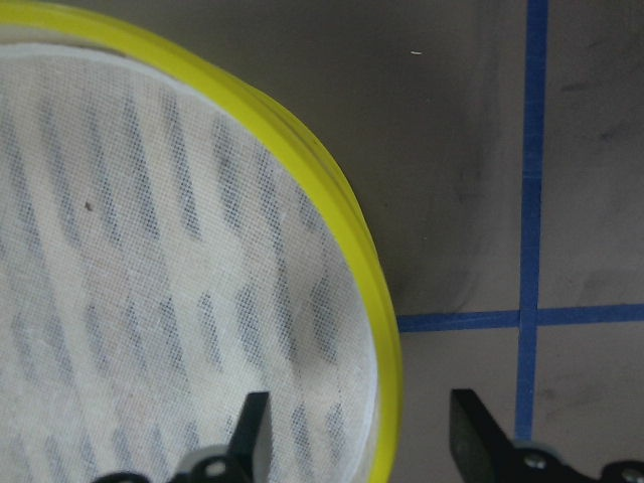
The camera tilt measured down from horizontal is 77 degrees.
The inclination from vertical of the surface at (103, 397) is 88 degrees.
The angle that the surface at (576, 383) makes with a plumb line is 90 degrees.
